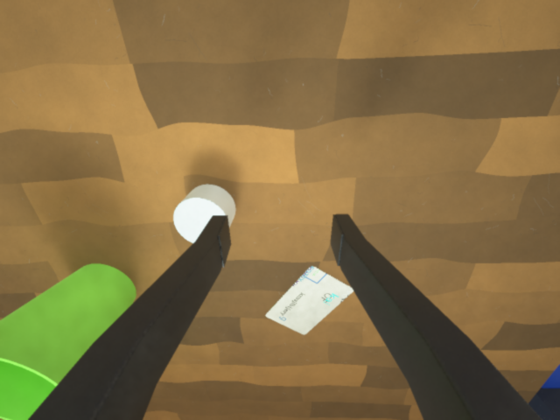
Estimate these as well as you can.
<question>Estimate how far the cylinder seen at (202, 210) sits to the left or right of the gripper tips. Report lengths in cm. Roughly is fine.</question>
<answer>6 centimeters to the left</answer>
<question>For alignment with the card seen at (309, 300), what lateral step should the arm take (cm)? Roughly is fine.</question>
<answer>3 centimeters to the right</answer>
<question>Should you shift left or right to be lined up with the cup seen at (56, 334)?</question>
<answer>left</answer>
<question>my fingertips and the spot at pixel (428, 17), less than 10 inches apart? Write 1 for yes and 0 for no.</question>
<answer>1</answer>
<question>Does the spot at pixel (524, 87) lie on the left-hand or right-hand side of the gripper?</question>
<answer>right</answer>
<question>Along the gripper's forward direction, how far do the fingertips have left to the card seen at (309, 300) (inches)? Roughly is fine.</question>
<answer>~2 inches</answer>
